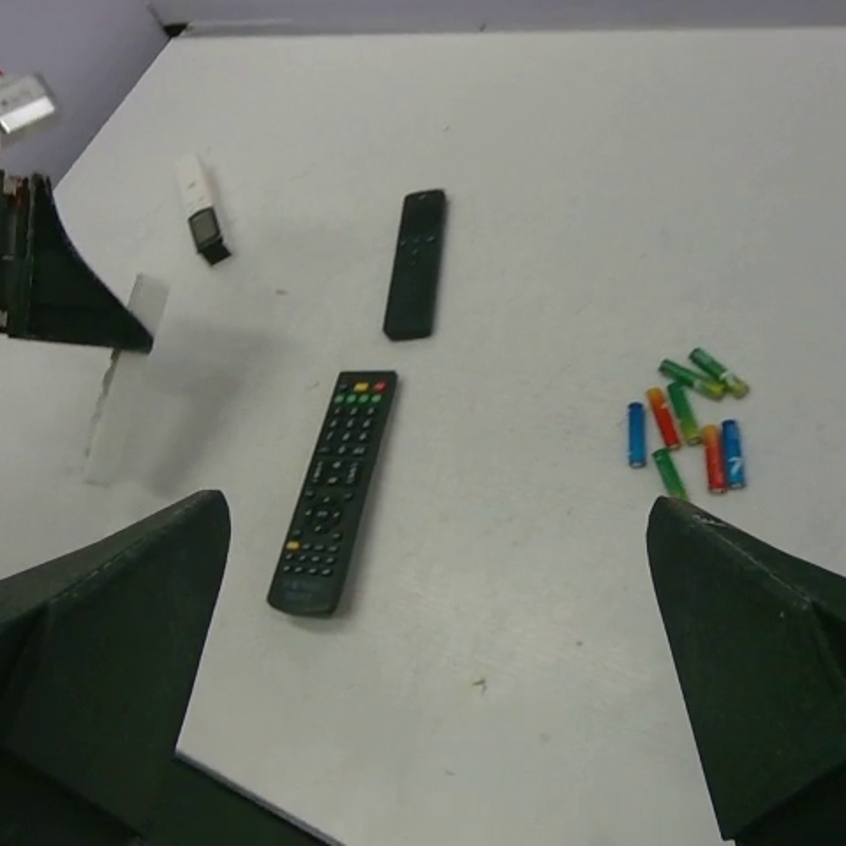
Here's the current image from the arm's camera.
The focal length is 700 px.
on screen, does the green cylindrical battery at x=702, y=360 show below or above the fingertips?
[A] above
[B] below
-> A
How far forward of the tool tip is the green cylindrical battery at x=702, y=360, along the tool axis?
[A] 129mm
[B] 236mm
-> B
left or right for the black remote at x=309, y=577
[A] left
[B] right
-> A
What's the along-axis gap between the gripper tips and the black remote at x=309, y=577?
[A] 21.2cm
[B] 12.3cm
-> B
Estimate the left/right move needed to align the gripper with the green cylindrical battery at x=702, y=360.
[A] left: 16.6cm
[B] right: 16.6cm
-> B
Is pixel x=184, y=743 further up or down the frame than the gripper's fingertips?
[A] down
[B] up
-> A
